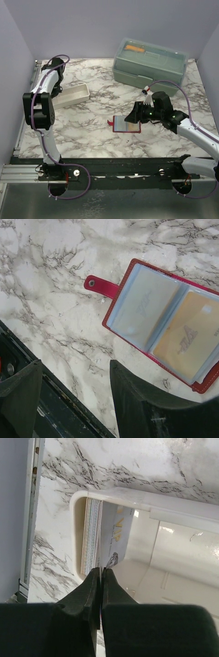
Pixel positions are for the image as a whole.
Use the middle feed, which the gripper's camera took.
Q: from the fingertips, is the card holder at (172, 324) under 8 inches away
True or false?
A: true
